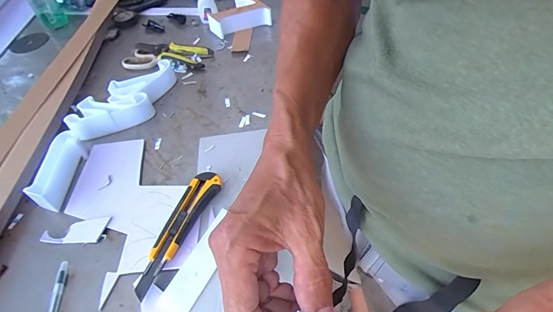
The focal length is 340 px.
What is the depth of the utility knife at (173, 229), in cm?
43.8
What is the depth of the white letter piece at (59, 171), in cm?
51.6
